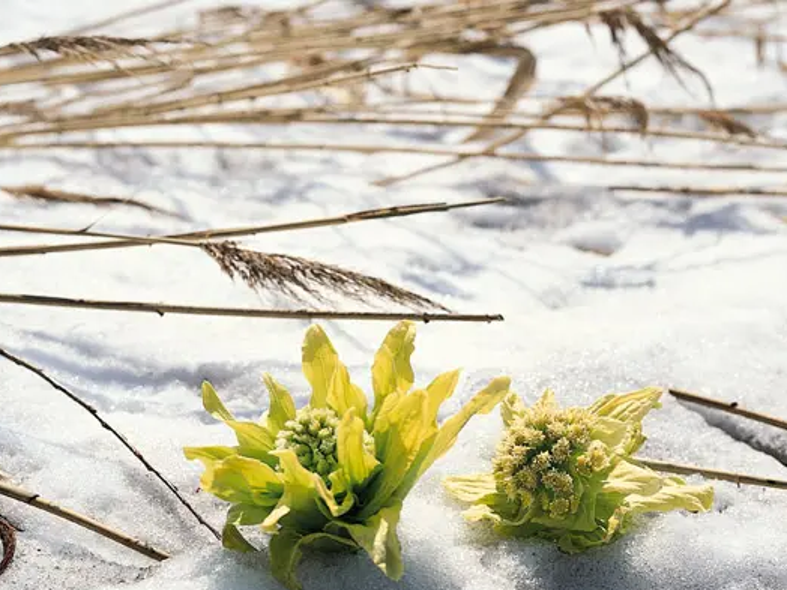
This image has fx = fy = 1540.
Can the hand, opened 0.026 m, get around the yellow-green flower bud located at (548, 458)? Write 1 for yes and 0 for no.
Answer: 0
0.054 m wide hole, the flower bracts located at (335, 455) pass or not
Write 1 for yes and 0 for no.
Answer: 0
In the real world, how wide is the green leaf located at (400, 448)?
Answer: The breadth of the green leaf located at (400, 448) is about 0.012 m.
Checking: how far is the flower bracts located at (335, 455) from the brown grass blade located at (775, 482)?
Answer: The distance of the flower bracts located at (335, 455) from the brown grass blade located at (775, 482) is about 0.168 m.
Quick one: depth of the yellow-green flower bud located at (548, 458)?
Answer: The yellow-green flower bud located at (548, 458) sits 0.541 m from the camera.
